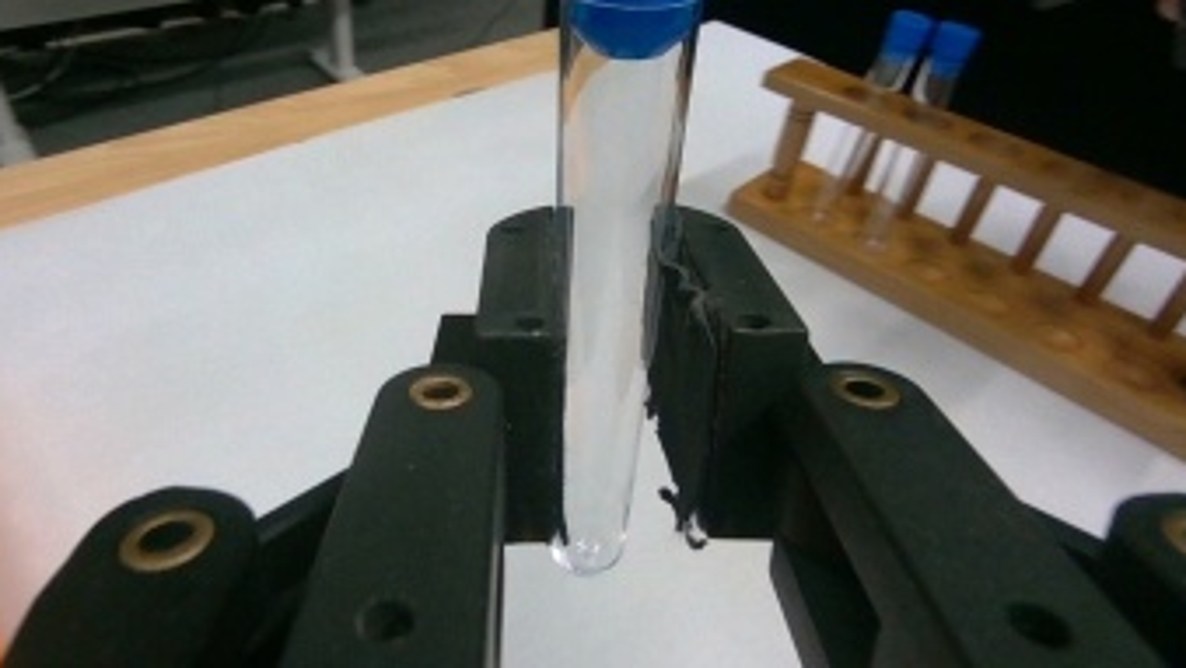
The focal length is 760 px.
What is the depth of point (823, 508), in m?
0.070
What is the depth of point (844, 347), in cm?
34.1
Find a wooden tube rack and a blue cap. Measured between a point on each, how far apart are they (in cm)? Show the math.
Wooden tube rack: at (1166, 386), depth: about 31.4 cm
Blue cap: at (953, 40), depth: about 32.3 cm
Gap in the image plane: about 17.0 cm
Depth gap = 32.3 - 31.4 = 0.9 cm
Straight-line distance = sqrt(gap in the image plane^2 + depth gap^2) = sqrt(17.0^2 + 0.9^2) = 17.0 cm
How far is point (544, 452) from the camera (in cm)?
8.4
